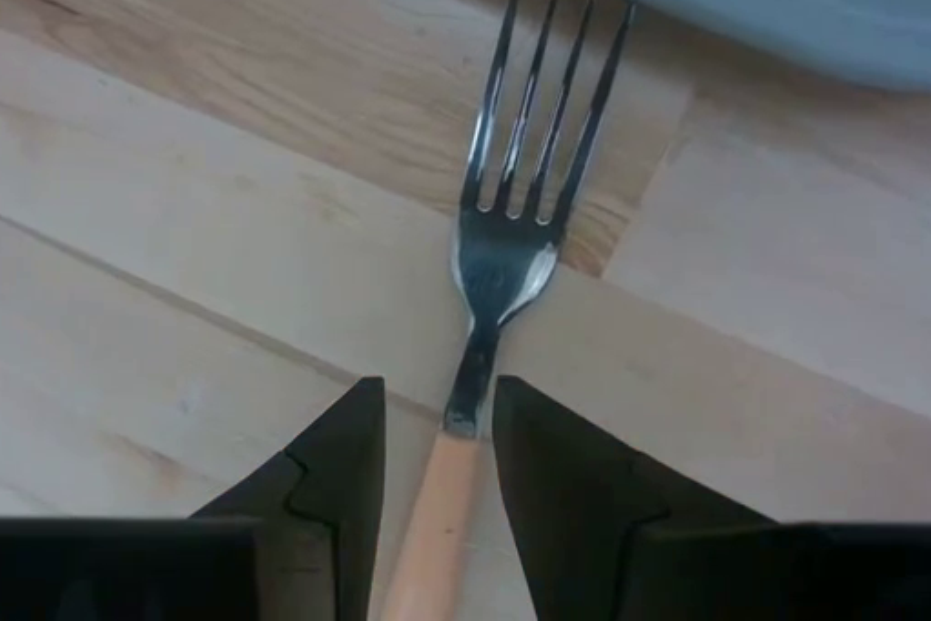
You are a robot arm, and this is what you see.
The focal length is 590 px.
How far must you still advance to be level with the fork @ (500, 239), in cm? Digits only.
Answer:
3.0
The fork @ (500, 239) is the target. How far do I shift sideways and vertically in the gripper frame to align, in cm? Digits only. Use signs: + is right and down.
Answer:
(1.5, -2.2)
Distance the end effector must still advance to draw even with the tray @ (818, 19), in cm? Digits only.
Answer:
0.7
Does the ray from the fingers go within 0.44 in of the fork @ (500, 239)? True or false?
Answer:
false
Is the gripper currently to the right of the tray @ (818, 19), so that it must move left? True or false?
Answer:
false
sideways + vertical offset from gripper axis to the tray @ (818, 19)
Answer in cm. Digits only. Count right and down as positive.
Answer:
(5.8, -6.4)
